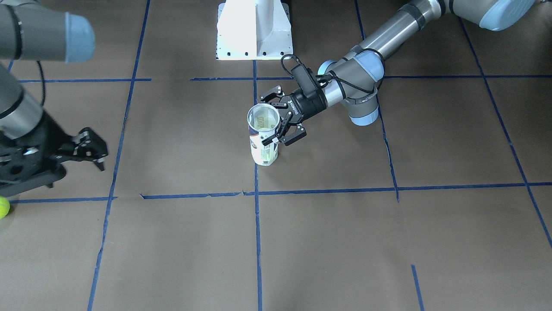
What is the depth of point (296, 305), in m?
0.72
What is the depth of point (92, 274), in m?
0.73
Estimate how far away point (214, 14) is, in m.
1.10
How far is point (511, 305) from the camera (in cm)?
75.0
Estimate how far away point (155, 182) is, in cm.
83.7
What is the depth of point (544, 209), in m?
0.85
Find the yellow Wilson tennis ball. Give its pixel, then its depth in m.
(261, 120), 0.759 m
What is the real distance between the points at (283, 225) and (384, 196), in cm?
30.2
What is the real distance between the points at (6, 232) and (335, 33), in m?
1.16
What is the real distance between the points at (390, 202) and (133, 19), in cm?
107.0
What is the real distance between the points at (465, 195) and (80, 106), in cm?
118.2
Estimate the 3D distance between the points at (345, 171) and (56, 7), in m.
1.18
